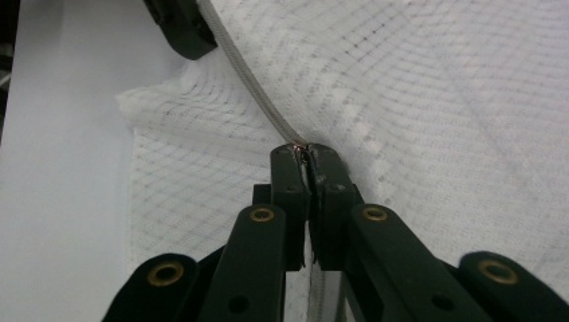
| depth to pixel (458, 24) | 15.1 centimeters. |
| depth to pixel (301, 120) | 10.3 centimeters. |
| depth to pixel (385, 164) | 9.8 centimeters. |
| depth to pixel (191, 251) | 12.2 centimeters. |
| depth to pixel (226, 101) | 14.3 centimeters. |
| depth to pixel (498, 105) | 13.0 centimeters. |
